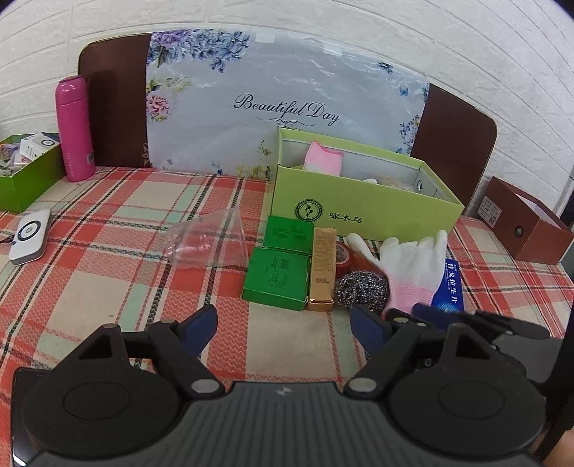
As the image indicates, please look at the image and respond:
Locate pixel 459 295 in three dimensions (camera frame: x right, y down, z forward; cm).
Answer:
(20.2, 6.0, 25.5)

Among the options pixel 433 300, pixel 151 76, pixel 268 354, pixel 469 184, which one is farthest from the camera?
pixel 469 184

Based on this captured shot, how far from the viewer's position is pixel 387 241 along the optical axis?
33.7 centimetres

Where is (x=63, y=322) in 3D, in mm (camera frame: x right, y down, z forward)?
(-211, 76, 183)

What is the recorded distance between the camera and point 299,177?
30.2 cm

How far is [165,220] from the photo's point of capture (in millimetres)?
324

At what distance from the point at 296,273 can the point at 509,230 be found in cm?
50.6

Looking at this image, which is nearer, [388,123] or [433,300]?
[433,300]

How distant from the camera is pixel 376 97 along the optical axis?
1.245 ft

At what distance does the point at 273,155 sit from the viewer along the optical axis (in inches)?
17.53

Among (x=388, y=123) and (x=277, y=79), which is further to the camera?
(x=388, y=123)

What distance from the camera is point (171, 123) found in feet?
1.292

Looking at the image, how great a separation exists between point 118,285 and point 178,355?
0.212m

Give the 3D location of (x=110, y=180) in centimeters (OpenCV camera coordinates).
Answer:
(-29.9, -10.8, 38.2)

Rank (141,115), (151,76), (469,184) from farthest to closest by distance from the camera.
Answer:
(469,184), (141,115), (151,76)

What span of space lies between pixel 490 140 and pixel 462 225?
20.4 centimetres

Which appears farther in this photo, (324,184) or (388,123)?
(388,123)

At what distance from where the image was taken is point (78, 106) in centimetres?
30.4

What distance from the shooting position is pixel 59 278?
0.216 m

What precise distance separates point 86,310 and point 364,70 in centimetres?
49.4

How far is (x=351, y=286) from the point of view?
23.7 cm

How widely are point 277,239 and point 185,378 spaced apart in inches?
9.71

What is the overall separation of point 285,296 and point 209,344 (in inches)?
3.28
